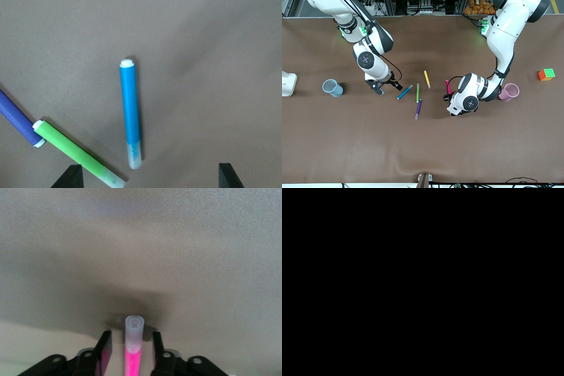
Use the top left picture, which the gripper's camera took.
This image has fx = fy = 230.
[request] What's the approach-axis offset to the blue marker located at column 131, row 112 from the fingertips?
A. 10 centimeters
B. 18 centimeters
[reply] A.
[request] left/right + up/down from the tool axis to the blue marker located at column 131, row 112
A. left 3 centimeters, then up 2 centimeters
B. right 3 centimeters, then up 2 centimeters
[reply] A.
[request] How far forward until the jaws are level with the green marker located at column 78, row 155?
A. 6 centimeters
B. 11 centimeters
[reply] B.
[request] sideways offset the green marker located at column 78, row 155 vs gripper
A. right 9 centimeters
B. left 9 centimeters
[reply] B.
